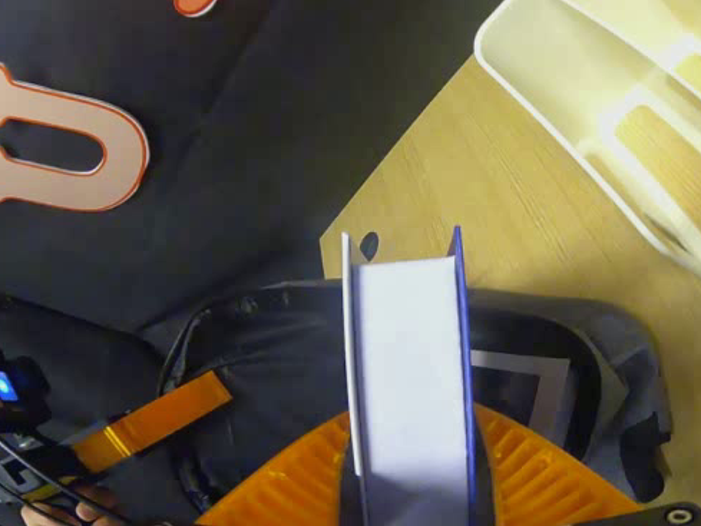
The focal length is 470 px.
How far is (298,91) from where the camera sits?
613 millimetres

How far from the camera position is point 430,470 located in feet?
0.391

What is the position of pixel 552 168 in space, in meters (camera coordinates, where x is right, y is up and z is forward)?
(0.217, 0.114, 0.452)

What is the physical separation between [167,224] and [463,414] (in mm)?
760

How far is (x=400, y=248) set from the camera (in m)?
0.675

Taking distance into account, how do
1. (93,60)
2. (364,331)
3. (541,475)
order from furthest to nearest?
(93,60), (364,331), (541,475)

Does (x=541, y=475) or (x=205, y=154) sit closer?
(x=541, y=475)

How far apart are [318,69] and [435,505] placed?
2.013 feet

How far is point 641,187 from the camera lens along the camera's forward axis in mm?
350

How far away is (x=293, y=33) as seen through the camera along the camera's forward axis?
1.723ft

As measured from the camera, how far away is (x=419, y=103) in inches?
27.16

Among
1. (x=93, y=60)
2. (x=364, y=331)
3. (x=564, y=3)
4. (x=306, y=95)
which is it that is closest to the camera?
(x=364, y=331)

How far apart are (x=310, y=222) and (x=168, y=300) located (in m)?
0.399

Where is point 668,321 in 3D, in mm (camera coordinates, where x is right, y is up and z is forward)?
(257, -61, 308)

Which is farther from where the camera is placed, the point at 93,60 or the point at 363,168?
the point at 363,168

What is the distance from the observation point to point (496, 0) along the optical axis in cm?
53.4

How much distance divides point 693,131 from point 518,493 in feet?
1.288

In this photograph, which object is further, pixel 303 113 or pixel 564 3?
pixel 303 113

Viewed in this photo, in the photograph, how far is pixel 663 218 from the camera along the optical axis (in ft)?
1.077

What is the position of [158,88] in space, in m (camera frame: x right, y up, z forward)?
(-0.266, 0.260, 0.542)

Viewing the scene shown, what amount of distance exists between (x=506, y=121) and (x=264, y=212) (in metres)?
0.470

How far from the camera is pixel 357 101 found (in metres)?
0.656

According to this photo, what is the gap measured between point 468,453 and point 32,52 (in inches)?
25.89
